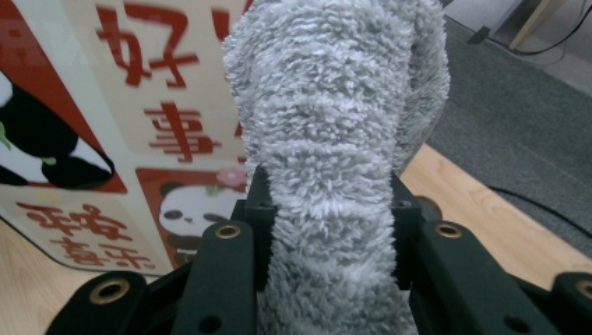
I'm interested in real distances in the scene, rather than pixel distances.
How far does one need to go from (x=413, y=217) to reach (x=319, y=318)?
34 millimetres

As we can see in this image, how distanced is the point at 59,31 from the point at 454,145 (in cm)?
120.6

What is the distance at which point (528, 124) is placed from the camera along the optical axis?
3.766ft

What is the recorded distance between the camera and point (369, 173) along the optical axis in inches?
2.89

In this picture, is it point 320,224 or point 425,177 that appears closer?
point 320,224

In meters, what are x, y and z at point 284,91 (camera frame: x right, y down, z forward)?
(-0.003, -0.019, 0.075)

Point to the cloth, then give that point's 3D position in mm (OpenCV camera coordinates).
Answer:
(335, 173), at (10, 2, 72)

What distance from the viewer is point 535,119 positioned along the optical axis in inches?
45.53

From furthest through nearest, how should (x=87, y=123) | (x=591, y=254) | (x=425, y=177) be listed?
(x=591, y=254), (x=425, y=177), (x=87, y=123)

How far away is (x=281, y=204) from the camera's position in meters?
0.076

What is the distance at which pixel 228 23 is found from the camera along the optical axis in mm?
137

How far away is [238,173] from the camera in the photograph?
20.9 cm

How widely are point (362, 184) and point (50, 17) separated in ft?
0.554

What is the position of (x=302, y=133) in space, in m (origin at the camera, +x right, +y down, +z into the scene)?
(0.002, -0.008, 0.074)

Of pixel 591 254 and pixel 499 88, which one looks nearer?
pixel 591 254

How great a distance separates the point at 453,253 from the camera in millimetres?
65

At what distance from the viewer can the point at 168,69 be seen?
0.157 meters

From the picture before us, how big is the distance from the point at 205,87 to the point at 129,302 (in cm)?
12.9
